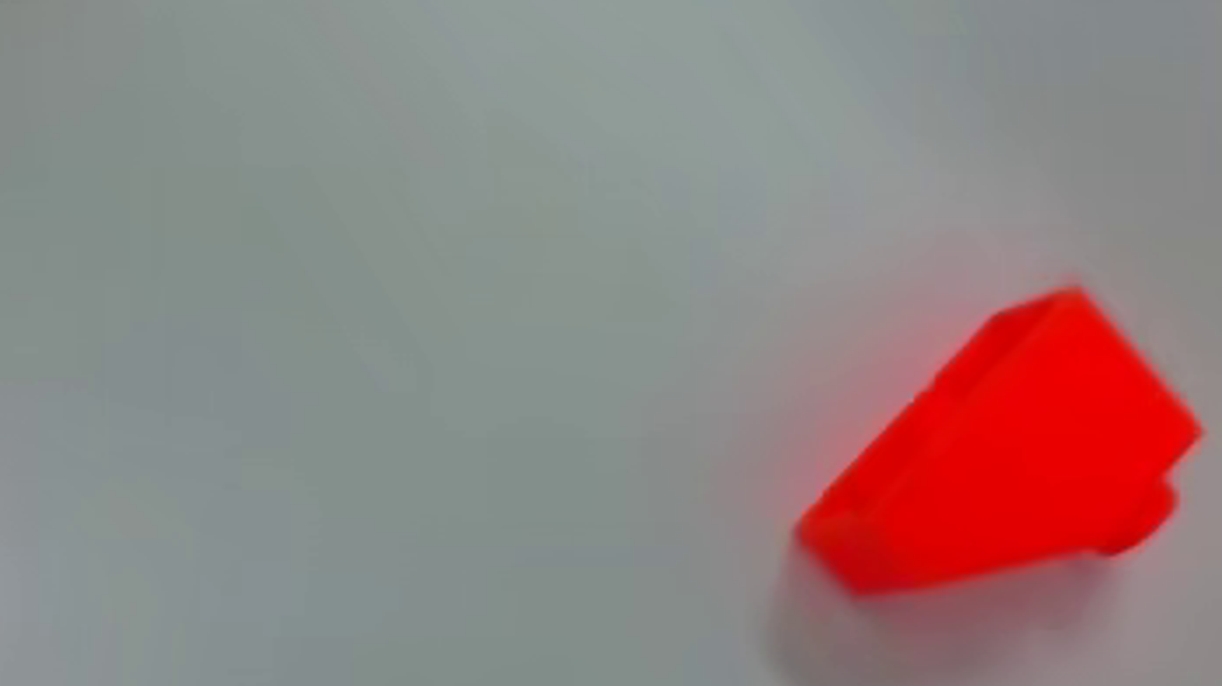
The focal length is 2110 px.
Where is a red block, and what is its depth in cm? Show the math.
Pixel: (1034, 456)
Opposite edges: (908, 589), (1141, 357)
Size in the image = sqrt((1141 - 908)^2 + (589 - 357)^2) = 329 px
Real size ≈ 3.2 cm
Depth = focal length * real size / size in the image = 2110 * 3.2 / 329 = 20.5 cm
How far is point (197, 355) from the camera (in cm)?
19.0
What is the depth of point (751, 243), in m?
0.206
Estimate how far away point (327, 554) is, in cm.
19.0
